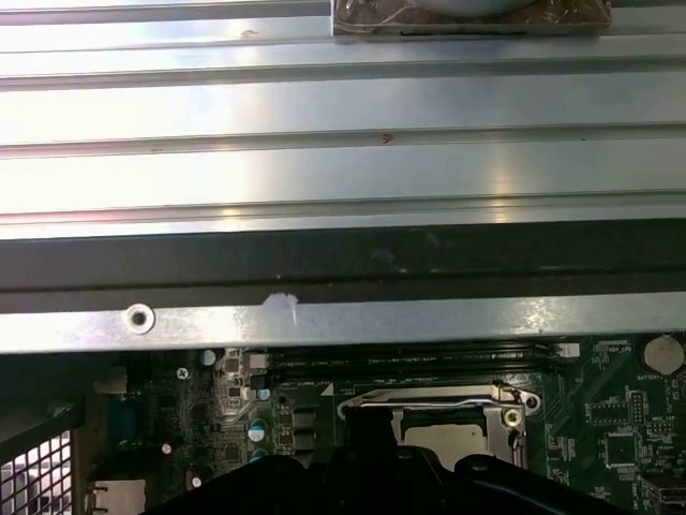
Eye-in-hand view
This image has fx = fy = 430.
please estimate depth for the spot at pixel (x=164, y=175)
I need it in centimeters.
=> 24.5 centimeters
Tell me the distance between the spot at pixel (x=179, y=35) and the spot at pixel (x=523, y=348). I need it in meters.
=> 0.259 meters
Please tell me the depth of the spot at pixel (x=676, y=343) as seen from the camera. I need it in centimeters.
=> 21.1 centimeters
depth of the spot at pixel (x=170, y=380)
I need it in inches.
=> 8.4 inches
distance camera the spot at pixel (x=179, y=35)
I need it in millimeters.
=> 247 millimeters
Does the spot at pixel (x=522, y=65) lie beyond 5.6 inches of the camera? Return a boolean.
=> true
